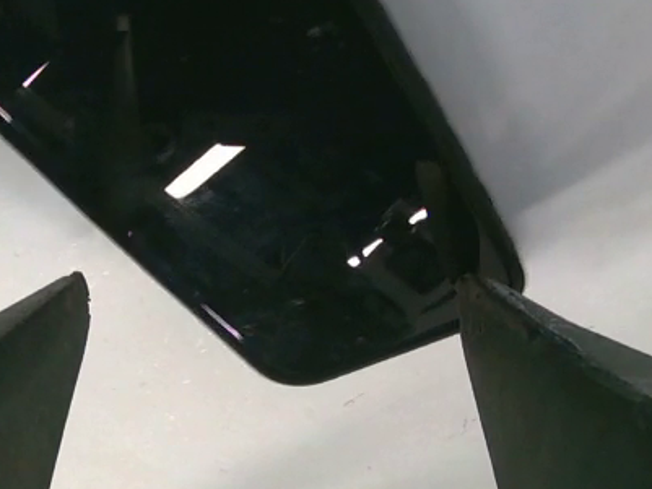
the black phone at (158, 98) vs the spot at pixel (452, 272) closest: The black phone at (158, 98)
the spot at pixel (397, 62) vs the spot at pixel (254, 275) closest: The spot at pixel (397, 62)
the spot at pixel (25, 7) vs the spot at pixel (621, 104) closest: The spot at pixel (25, 7)
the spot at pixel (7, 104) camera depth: 13 centimeters
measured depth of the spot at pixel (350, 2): 11 centimeters
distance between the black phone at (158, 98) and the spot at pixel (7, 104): 3 centimeters
